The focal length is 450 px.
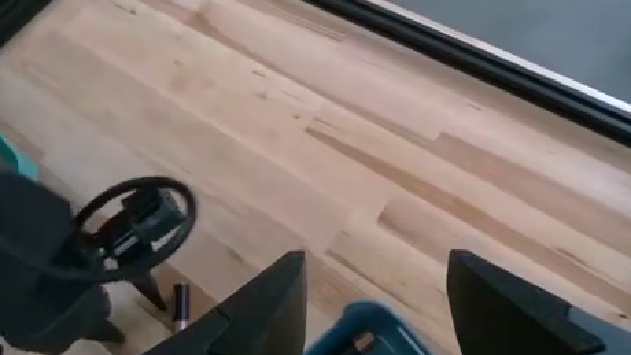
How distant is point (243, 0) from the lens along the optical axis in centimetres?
54.2

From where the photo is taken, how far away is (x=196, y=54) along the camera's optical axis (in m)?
0.520

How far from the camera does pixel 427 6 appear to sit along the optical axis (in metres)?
1.611

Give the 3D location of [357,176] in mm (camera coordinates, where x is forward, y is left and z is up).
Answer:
(423, -40, 1)

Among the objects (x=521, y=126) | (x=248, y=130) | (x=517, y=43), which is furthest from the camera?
(x=517, y=43)

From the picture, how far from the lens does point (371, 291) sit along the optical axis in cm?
37.7

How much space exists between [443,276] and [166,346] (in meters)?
0.341

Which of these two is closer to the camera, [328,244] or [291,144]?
[328,244]

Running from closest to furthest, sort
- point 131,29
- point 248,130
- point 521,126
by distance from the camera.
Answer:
point 521,126
point 248,130
point 131,29

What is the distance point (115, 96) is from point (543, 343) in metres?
0.530

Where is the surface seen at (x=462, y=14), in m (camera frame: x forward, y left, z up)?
(1.569, -0.524, 0.577)

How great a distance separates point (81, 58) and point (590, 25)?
1555 millimetres

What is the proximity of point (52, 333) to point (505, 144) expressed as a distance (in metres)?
0.383

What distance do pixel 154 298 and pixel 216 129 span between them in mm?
178

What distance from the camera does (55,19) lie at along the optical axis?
1.910 feet

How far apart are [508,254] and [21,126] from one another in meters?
0.529

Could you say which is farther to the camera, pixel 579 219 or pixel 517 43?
pixel 517 43

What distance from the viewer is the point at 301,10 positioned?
0.521 metres

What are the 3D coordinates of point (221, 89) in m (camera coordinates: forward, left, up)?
(0.493, 0.100, 0.094)

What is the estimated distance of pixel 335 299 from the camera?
37.9 cm

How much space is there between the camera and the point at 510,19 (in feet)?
4.994

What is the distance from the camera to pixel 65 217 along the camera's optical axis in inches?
9.70

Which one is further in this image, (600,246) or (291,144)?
(291,144)
